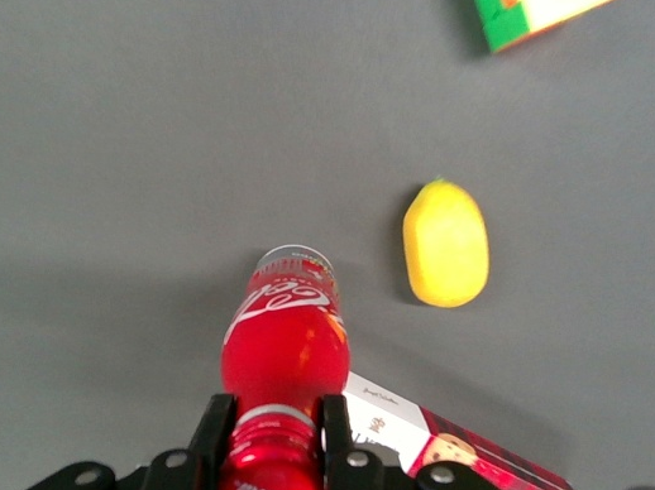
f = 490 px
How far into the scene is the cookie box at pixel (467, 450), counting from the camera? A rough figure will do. Approximately 344 millimeters.
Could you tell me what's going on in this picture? A black gripper is at a red bottle on a plain grey surface, with a yellow fruit, a printed box and part of a colourful block nearby.
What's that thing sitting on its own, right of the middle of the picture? It is a yellow lemon.
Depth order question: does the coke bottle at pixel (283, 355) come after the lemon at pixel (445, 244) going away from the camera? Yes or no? No.
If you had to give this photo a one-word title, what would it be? Grasp
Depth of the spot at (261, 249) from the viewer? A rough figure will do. Approximately 341 millimeters.
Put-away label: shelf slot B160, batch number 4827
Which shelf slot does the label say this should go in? Shelf slot B160
